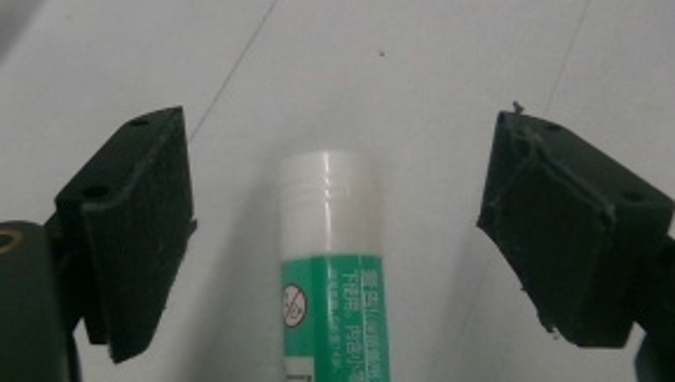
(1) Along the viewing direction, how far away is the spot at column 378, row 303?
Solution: 118 mm
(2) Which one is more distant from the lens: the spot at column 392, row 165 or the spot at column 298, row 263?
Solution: the spot at column 392, row 165
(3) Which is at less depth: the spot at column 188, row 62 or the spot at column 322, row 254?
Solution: the spot at column 322, row 254
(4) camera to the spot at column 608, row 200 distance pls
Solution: 78 mm
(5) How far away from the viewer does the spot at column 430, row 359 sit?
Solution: 137 mm
